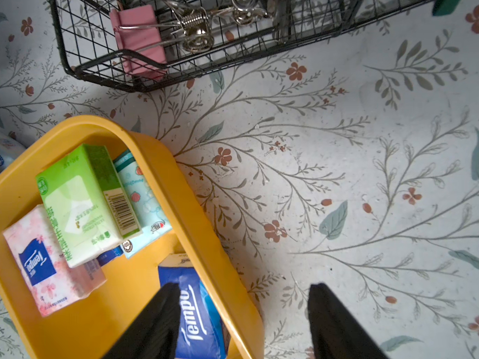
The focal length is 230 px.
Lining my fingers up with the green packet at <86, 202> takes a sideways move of 11.9cm to the left.
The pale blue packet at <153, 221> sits 13.0cm from the gripper's fingertips.
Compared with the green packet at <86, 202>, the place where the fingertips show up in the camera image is lower.
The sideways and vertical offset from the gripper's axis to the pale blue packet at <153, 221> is 8.0cm to the left and 4.3cm down.
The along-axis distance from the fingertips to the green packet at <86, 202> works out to 7.8cm.
